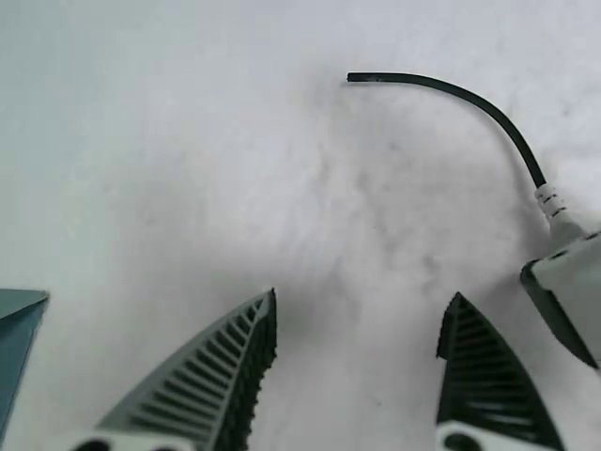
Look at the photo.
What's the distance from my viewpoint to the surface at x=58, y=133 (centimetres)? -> 22.0 cm
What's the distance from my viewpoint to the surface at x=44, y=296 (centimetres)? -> 18.8 cm
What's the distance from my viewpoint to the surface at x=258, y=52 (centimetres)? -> 21.8 cm
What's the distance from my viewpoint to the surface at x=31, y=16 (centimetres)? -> 25.1 cm
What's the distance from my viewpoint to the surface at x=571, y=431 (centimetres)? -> 14.2 cm
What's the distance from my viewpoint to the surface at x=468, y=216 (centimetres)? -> 17.2 cm
